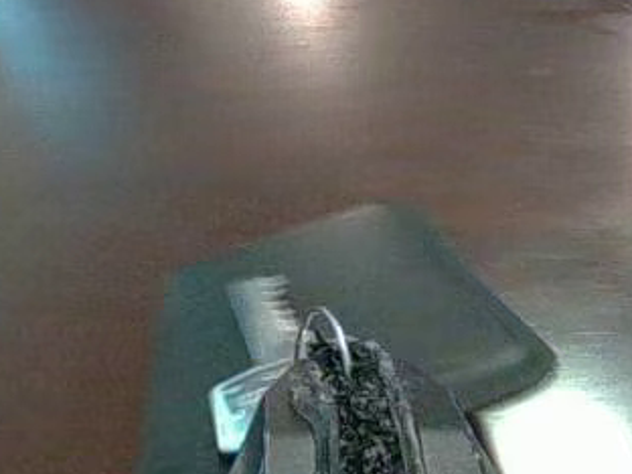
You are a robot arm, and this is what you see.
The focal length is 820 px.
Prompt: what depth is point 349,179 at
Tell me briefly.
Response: In this image, the depth of point 349,179 is roughly 20.3cm.

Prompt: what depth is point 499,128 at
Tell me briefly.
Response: In this image, the depth of point 499,128 is roughly 20.4cm.

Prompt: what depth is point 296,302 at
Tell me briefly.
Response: In this image, the depth of point 296,302 is roughly 14.7cm.

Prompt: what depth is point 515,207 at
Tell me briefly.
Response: In this image, the depth of point 515,207 is roughly 17.8cm.

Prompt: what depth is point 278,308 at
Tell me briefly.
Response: In this image, the depth of point 278,308 is roughly 14.7cm.

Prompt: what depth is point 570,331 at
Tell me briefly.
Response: In this image, the depth of point 570,331 is roughly 14.8cm.

